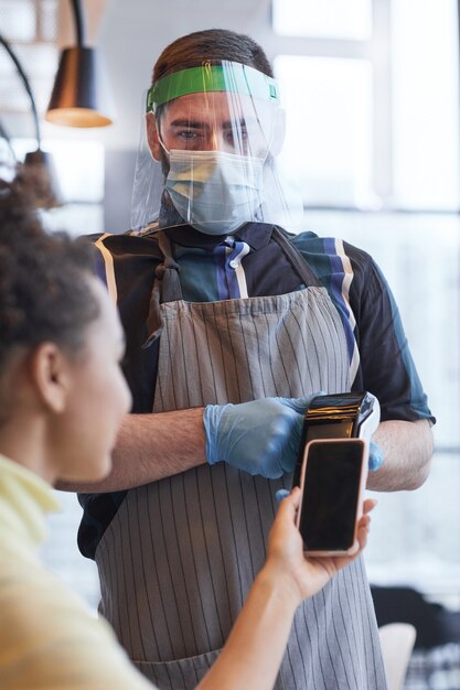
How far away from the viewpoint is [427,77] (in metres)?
5.04

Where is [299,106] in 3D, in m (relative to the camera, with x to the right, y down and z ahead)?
(0.34, -1.18, 4.86)

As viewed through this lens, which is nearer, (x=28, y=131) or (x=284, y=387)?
(x=284, y=387)

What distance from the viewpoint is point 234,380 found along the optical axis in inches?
60.2

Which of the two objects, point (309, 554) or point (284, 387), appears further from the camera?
point (284, 387)

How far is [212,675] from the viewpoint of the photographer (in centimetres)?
104

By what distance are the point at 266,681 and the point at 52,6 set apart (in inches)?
166

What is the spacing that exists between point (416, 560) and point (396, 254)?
1.51 m

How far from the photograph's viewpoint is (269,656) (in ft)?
3.47

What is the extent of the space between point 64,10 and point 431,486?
9.53 feet

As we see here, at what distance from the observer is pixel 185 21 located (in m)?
4.79

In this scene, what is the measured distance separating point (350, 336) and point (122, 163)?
3.31 m

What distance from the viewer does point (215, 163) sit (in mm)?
1600

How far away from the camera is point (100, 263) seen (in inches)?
61.9

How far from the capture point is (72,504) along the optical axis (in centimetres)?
463

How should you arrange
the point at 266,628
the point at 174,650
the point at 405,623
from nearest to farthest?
the point at 266,628 → the point at 174,650 → the point at 405,623

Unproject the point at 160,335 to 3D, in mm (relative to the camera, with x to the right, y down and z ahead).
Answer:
(-106, -14, 1510)

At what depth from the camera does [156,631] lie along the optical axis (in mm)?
1442

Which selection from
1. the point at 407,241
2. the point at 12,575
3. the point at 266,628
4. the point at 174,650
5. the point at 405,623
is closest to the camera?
the point at 12,575

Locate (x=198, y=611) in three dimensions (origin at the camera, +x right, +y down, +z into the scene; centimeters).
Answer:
(-5, 39, 143)

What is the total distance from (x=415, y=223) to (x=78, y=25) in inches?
78.8

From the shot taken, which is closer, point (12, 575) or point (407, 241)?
point (12, 575)

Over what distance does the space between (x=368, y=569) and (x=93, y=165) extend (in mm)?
2366
